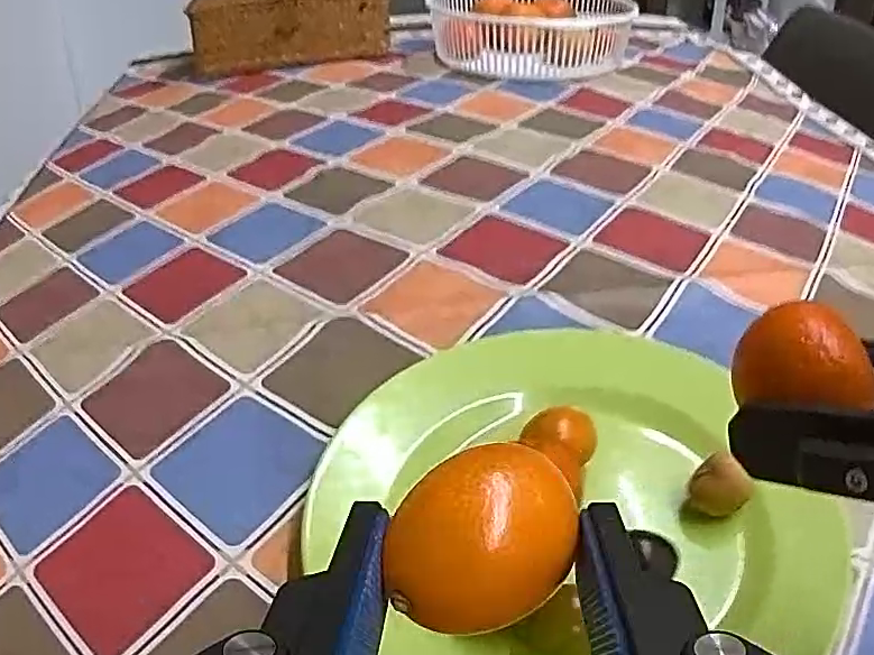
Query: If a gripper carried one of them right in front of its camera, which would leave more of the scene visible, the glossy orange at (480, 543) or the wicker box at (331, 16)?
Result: The glossy orange
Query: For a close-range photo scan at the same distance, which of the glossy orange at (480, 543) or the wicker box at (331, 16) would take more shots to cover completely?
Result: The wicker box
